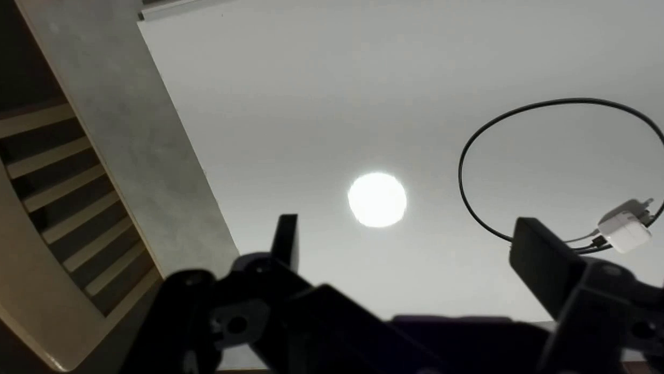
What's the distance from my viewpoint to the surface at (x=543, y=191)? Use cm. 54.9 cm
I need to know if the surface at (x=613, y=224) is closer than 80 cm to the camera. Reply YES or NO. YES
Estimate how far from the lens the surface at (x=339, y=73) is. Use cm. 50.0 cm
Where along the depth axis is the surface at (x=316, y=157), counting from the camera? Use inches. 22.2 in
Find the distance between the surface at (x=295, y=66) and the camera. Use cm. 50.2 cm
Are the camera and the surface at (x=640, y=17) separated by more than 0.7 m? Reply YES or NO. NO
